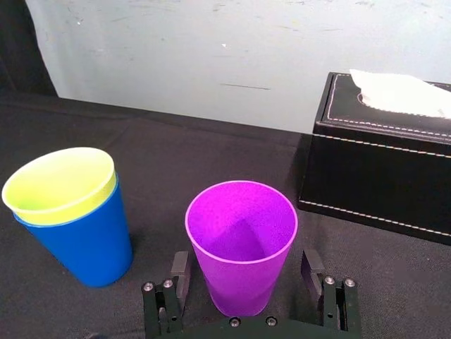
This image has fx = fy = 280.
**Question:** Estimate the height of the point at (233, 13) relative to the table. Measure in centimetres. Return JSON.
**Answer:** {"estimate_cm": 10.6}

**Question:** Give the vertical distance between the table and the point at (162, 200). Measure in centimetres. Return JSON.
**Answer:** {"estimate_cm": 0.0}

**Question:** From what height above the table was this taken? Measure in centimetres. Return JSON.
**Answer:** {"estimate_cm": 19.9}

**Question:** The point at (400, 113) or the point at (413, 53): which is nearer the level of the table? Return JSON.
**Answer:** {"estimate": "point at (413, 53)"}

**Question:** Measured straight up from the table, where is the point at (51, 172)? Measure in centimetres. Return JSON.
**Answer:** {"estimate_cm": 8.3}

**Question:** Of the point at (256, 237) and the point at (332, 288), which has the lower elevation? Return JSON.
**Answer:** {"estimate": "point at (256, 237)"}

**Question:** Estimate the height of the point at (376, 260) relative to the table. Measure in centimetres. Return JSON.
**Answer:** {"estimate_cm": 0.0}

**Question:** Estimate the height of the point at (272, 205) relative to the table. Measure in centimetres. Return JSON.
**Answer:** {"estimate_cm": 7.1}

